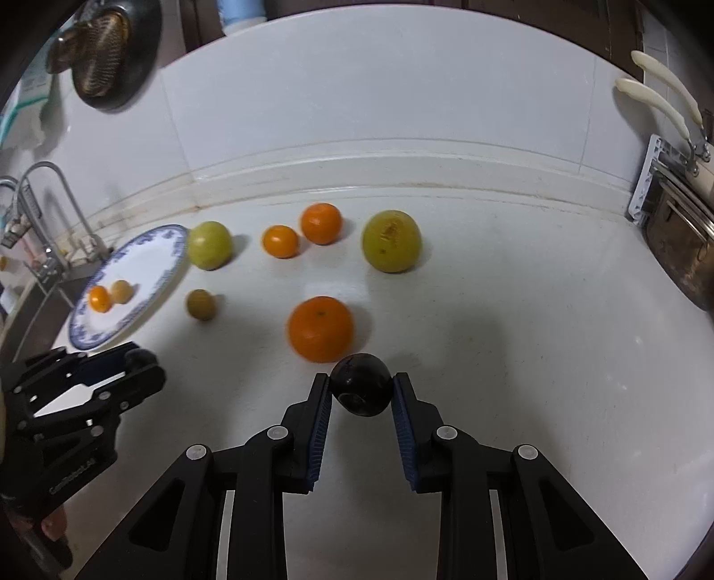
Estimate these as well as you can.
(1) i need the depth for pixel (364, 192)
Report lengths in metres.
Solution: 0.323m
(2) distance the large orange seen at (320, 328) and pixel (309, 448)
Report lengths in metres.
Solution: 0.086m
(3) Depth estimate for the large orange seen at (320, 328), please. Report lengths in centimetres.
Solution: 15.3cm
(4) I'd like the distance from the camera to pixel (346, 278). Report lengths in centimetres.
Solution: 22.3cm
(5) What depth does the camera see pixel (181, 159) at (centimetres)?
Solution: 30.9cm
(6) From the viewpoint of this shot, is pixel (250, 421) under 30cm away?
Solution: yep
